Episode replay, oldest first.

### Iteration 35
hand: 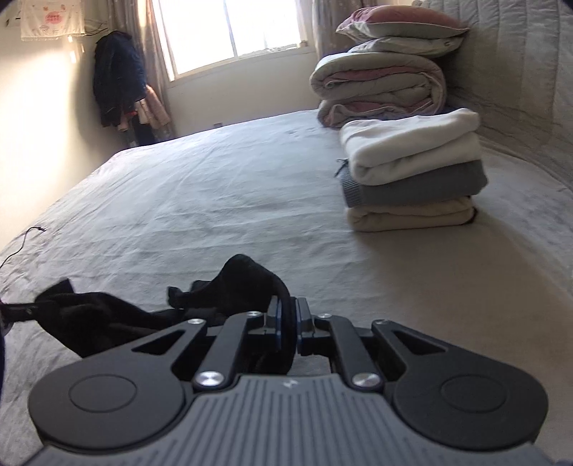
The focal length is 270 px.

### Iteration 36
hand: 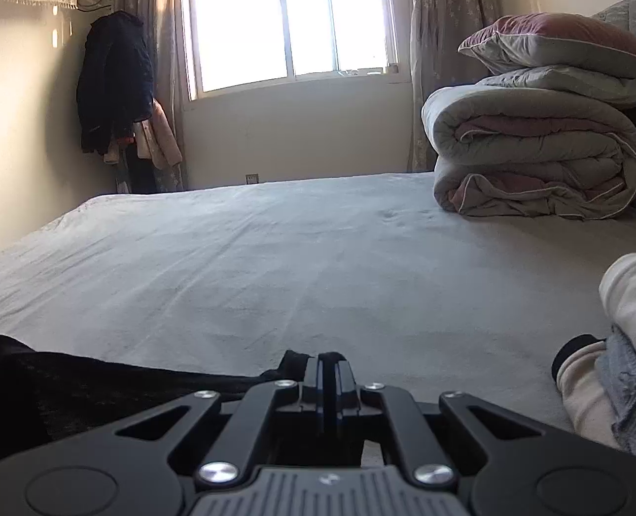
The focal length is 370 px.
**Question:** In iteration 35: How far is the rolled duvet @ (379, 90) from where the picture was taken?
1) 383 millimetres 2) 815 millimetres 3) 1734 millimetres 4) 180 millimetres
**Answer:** 2

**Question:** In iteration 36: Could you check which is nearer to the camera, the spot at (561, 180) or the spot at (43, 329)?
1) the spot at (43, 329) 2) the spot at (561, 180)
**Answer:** 1

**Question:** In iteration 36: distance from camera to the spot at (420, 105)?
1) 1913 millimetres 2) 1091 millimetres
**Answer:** 1

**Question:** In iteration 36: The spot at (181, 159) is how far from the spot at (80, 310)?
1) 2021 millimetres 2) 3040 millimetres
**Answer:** 1

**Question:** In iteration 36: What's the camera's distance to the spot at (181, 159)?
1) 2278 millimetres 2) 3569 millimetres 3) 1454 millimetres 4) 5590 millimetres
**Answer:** 1

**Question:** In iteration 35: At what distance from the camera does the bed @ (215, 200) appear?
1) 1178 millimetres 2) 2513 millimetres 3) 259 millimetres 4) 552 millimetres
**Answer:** 4

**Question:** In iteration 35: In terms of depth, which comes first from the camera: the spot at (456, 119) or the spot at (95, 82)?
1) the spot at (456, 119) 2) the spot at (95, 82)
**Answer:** 1

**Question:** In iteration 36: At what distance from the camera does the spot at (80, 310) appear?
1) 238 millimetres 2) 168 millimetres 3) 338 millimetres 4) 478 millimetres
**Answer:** 4

